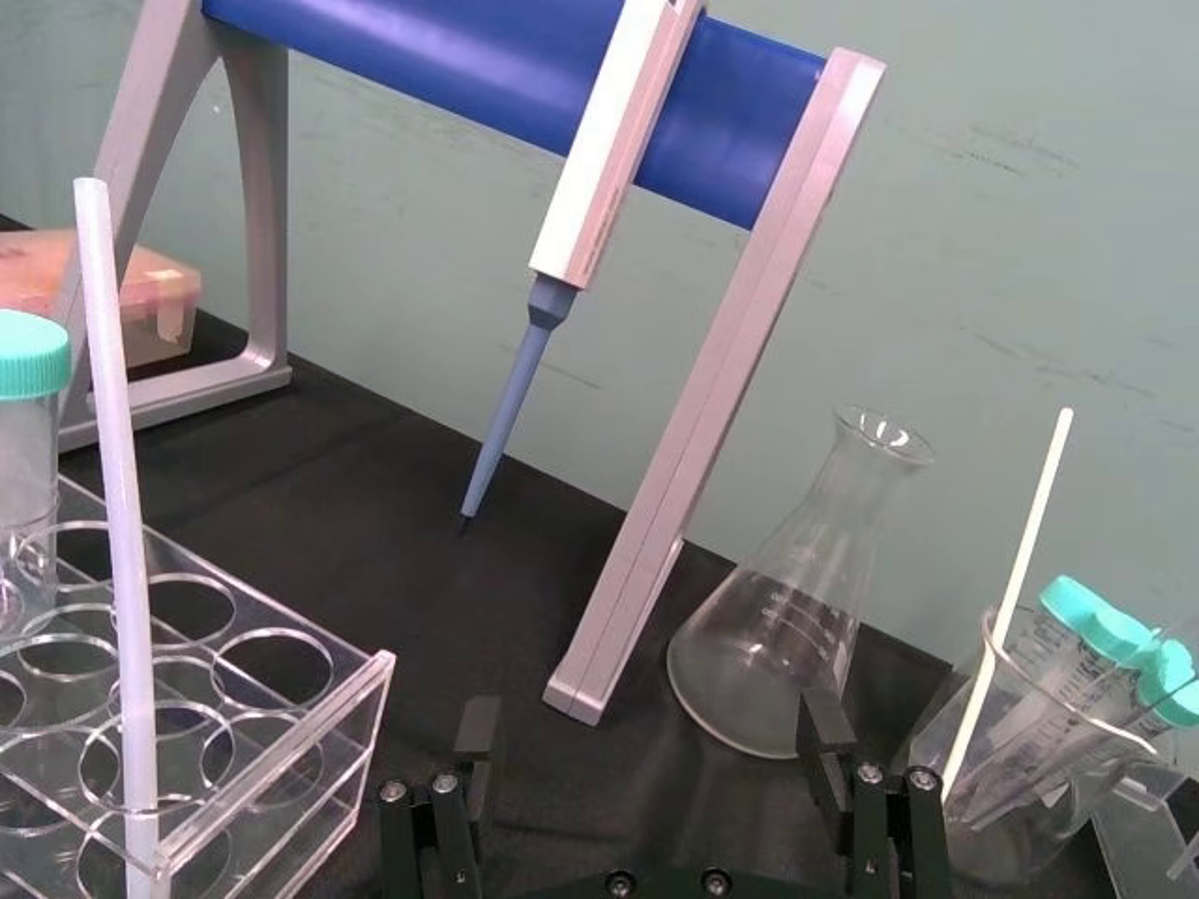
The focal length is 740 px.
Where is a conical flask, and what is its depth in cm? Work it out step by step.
Location: (772, 635)
Endpoints: (710, 729), (919, 437)
Size in pixels = √((919 − 710)² + (729 − 437)²) = 359 px
Real size ≈ 15.3 cm
Distance = focal length × real size ÷ size in pixels = 740 × 15.3 ÷ 359 = 31.5 cm
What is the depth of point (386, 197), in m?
0.75
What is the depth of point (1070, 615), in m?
0.29
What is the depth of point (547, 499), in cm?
46.1
